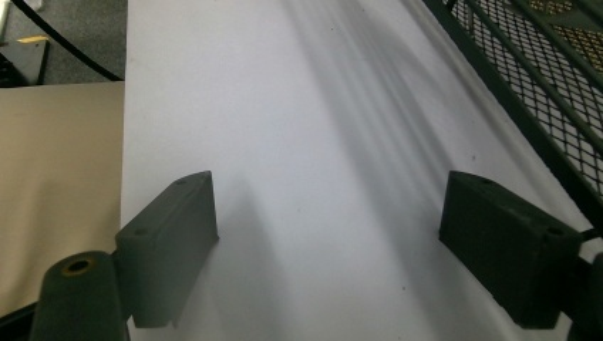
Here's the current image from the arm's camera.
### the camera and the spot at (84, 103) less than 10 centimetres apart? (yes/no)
no

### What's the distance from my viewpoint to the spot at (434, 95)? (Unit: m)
around 0.132 metres

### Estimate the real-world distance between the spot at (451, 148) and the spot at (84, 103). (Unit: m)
around 0.257 metres

